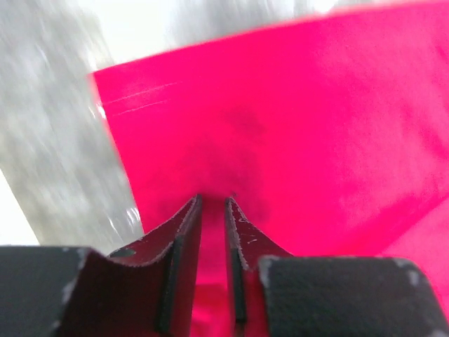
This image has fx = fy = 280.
1. In the direction the gripper is pointing, how far off is the red cloth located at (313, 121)?
approx. 3.0cm
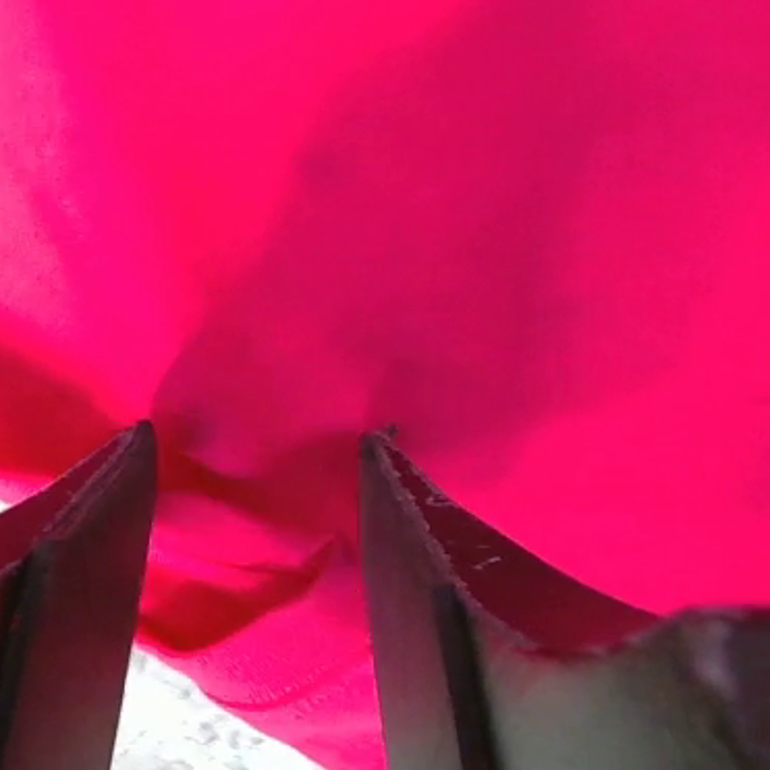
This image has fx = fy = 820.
2. In the direction the gripper is pointing, how far off is the red cloth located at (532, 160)?
approx. 2.1cm
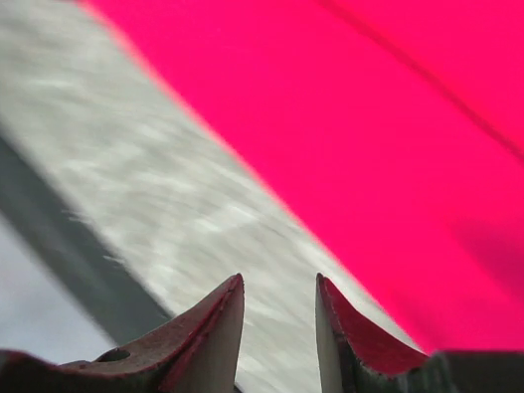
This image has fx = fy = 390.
3. In the direction the gripper is pointing, how far off is the red cloth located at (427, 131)?
approx. 8.9cm
